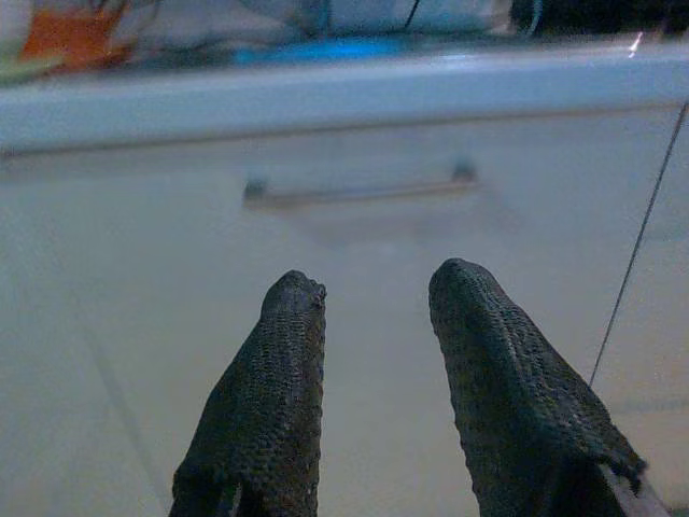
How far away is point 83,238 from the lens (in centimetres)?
39.8

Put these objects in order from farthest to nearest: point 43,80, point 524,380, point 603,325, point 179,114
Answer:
point 603,325 > point 43,80 > point 179,114 > point 524,380

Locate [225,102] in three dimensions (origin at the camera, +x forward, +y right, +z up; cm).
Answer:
(34.0, -9.6, 12.5)

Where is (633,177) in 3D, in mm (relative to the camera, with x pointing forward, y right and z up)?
(407, 273, 80)

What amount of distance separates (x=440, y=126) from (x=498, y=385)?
330 mm

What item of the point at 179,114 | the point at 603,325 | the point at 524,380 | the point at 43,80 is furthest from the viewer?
the point at 603,325

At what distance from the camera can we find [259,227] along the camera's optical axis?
400mm

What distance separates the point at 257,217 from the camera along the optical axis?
395 mm

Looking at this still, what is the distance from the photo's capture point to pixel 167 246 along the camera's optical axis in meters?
0.406

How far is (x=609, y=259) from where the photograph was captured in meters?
0.455

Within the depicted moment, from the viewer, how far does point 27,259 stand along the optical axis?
1.333ft

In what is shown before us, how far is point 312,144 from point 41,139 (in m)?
0.218

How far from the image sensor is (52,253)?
1.327ft

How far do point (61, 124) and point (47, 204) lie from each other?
8.0 cm

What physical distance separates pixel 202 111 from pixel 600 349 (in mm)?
513

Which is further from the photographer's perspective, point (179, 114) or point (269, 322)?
point (179, 114)

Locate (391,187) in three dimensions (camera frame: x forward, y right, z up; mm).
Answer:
(385, 39, 65)

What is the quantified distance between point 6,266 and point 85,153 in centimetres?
15.1

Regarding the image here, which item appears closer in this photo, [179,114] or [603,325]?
[179,114]

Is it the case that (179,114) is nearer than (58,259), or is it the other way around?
(179,114)

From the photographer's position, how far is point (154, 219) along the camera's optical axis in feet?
1.284

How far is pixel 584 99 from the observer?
14.00 inches

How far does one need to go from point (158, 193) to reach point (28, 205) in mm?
117
